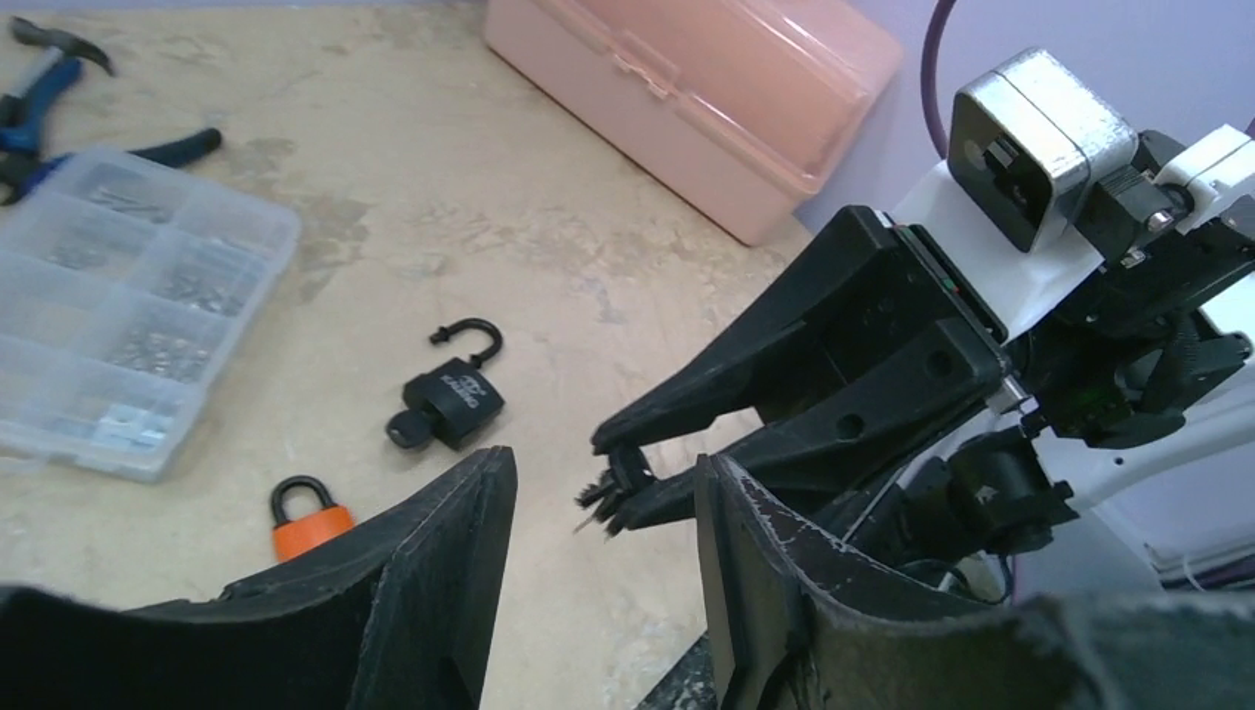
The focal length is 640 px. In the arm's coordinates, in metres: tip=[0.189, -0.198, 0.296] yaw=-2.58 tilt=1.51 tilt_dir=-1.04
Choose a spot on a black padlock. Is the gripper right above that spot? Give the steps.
Black padlock: at (450, 398)
Going straight down, the gripper lands at: (415, 691)
Offset right in the image ≈ -0.016 m (measured parallel to the ground, though from here the point appears right of the landing spot)
Offset up in the image ≈ 0.175 m
Image right, in the arm's axes = (cos(yaw), sin(yaw)) = (cos(-2.58), sin(-2.58)) = (-0.846, -0.533)
Image up, in the arm's axes = (-sin(yaw), cos(yaw)) = (0.533, -0.846)
Move = offset right × image right + offset up × image up = -0.016 × (-0.846, -0.533) + 0.175 × (0.533, -0.846) = (0.107, -0.140) m
Goal = tip + move = (0.189, -0.198) + (0.107, -0.140) = (0.296, -0.338) m
Length of the move = √(0.107² + (-0.140)²) = 0.176 m
Lined up (within 0.02 m)? 0.176 ≥ 0.02, so no
